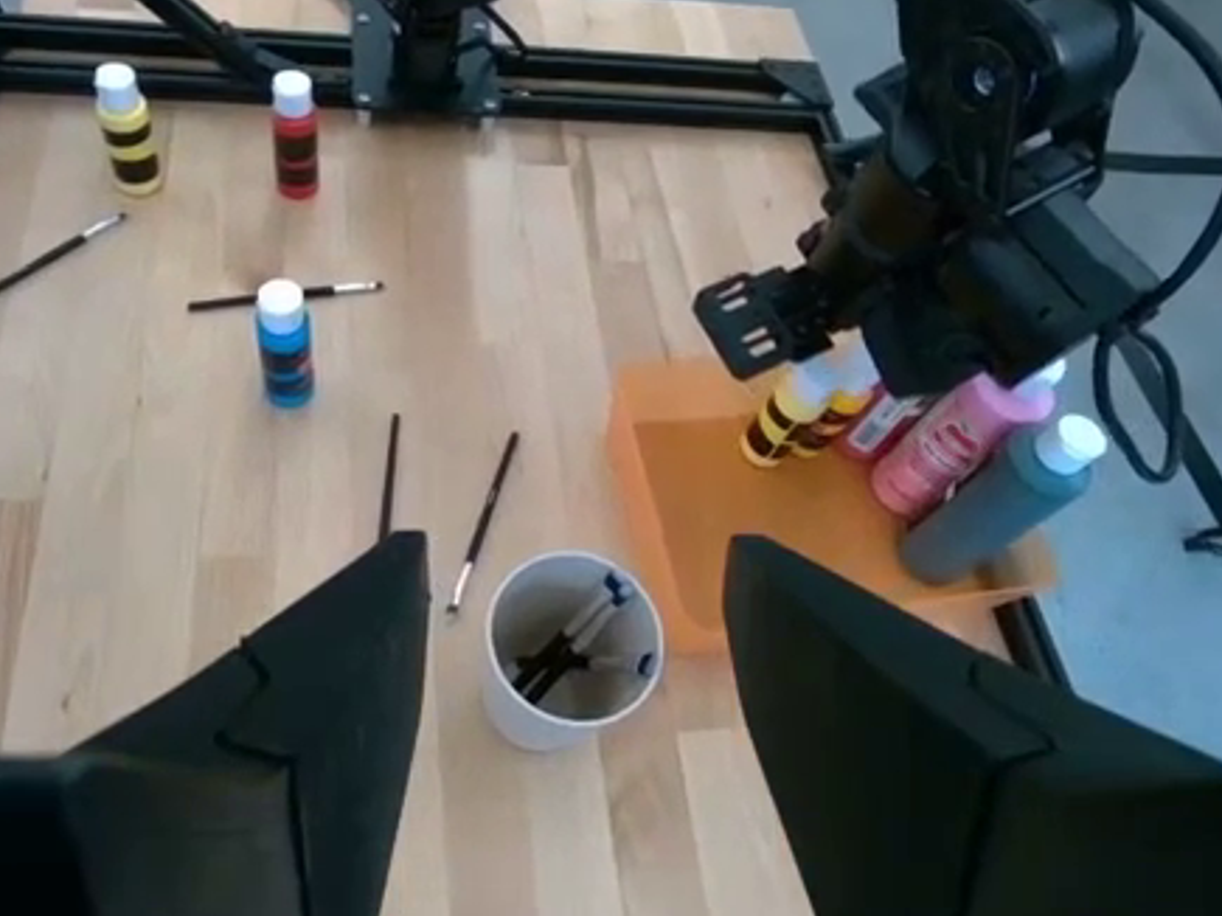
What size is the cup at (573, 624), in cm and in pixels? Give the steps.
Actual size ≈ 9.1 cm
Edges: (573, 552), (573, 743)
Apparent size = 743 − 552 = 191 px
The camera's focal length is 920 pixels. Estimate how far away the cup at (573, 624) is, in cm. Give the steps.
Distance = focal length × actual size / apparent size = 920 × 9.1 / 191 = 43.8 cm
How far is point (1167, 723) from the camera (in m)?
1.534
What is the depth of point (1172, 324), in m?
2.063
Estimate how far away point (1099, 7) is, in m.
0.355
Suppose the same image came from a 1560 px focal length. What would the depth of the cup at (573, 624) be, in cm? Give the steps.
Distance = focal length × actual size / apparent size = 1560 × 9.1 / 191 = 74.3 cm
